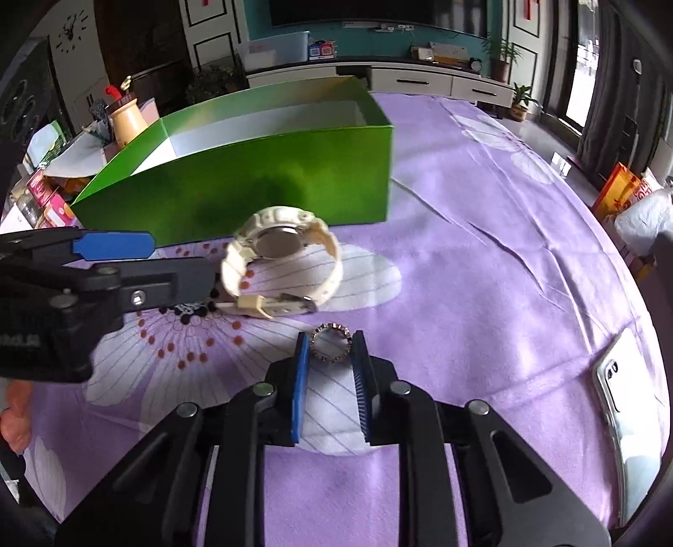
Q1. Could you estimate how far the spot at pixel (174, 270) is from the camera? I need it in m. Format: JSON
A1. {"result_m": 0.084}

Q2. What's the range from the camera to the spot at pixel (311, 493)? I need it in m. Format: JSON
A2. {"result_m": 0.085}

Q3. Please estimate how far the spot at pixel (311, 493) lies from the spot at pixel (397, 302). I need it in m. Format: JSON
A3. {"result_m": 0.111}

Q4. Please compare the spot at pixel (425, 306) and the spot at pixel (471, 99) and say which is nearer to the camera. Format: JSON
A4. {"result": "spot at pixel (425, 306)"}

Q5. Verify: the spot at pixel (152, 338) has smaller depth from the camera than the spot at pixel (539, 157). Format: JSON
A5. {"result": true}

